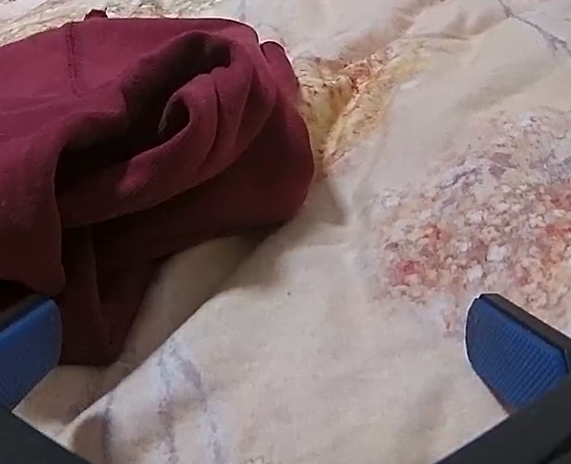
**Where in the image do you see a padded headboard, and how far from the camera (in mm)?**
I can't answer that: there isn't a padded headboard in the photo.

**Check which of the spot at pixel (x=382, y=67) and the spot at pixel (x=429, y=462) is farther from the camera. Answer in a sentence.**
My answer is the spot at pixel (x=382, y=67).

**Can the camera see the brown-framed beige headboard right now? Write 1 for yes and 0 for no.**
0

**Point to the bedspread.**
(x=557, y=154)

